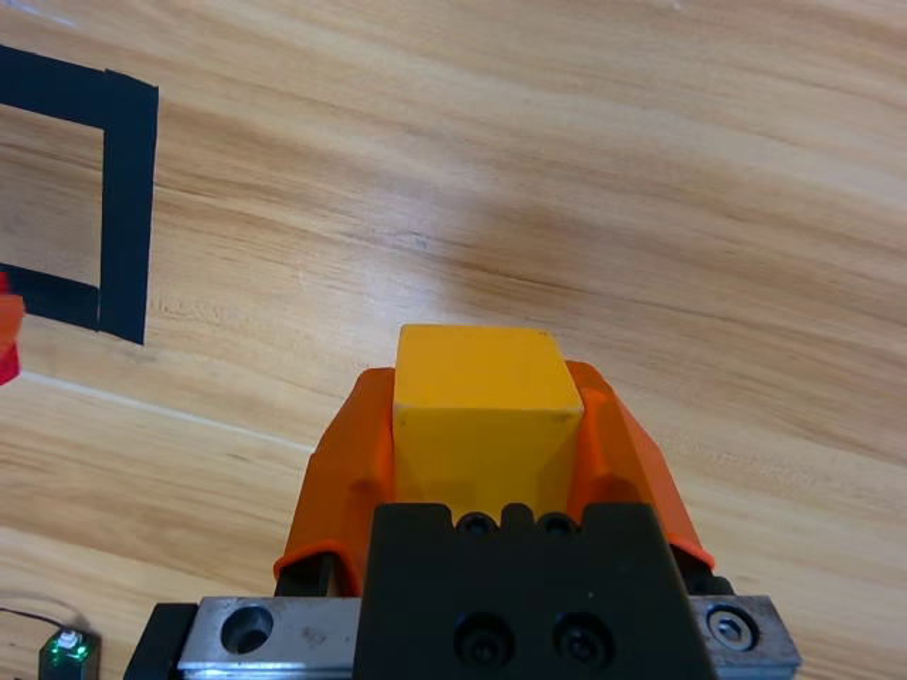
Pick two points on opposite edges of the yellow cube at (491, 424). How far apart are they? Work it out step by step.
Physical size ≈ 3.8 cm
Endpoints: (392, 421), (577, 427)
Size in pixels = √((577 - 392)² + (427 - 421)²) = 185 px
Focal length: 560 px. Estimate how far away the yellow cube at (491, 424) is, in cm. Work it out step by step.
Depth = focal length · physical size / size in pixels = 560 · 3.8 / 185 = 11.5 cm
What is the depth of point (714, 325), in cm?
21.1
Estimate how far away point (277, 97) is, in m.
0.195
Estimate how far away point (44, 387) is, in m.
0.245
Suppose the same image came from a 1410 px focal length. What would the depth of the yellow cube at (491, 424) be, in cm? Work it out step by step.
Depth = focal length · physical size / size in pixels = 1410 · 3.8 / 185 = 29.0 cm
